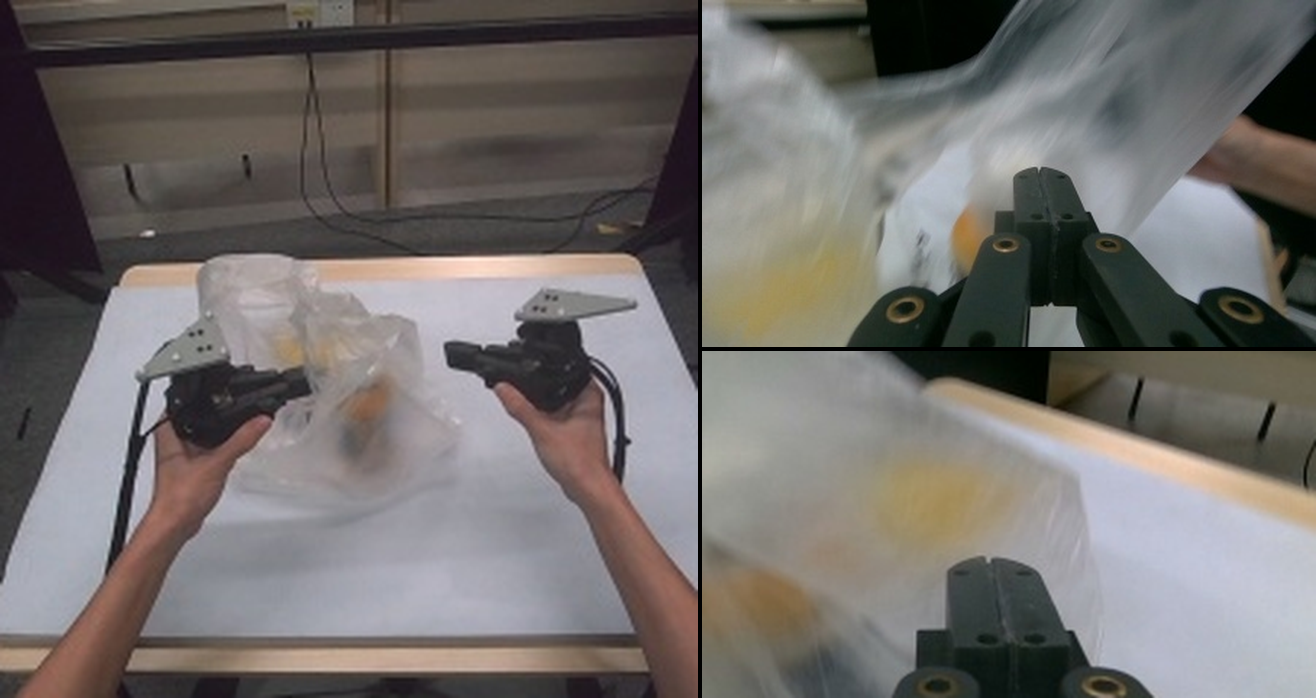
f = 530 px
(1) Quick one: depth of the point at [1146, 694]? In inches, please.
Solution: 2.8
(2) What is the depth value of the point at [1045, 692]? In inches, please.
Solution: 3.1
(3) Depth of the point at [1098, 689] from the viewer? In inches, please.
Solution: 2.9
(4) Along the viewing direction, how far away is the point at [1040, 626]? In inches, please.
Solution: 3.4
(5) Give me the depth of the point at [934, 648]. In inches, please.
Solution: 3.4
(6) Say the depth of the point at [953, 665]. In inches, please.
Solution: 3.2
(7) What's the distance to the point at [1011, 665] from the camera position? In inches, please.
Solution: 3.2
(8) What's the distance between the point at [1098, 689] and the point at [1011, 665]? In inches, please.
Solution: 0.6
